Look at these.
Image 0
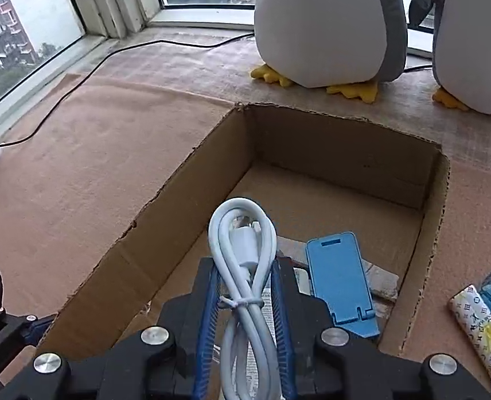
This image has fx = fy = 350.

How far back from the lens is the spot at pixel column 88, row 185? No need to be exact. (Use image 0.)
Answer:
35cm.
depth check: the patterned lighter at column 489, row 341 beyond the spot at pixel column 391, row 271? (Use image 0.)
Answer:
No.
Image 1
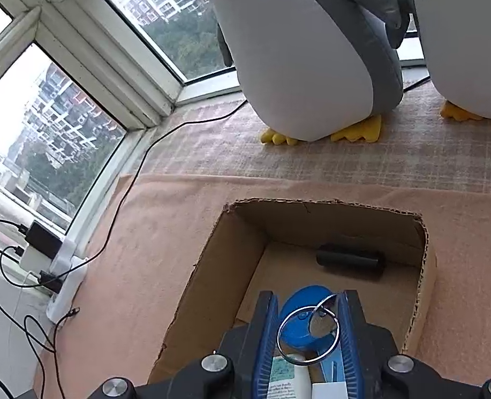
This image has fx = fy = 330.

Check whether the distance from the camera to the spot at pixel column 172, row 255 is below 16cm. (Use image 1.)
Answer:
No.
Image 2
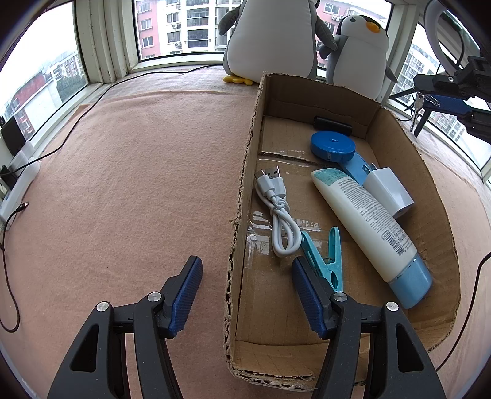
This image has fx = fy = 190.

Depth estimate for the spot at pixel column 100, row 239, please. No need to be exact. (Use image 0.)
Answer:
30cm.
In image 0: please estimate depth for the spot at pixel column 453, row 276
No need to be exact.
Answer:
22cm.
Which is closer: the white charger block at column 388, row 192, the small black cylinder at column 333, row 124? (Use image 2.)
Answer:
The white charger block.
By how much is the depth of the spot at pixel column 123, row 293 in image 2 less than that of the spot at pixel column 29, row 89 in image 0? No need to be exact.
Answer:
40cm.
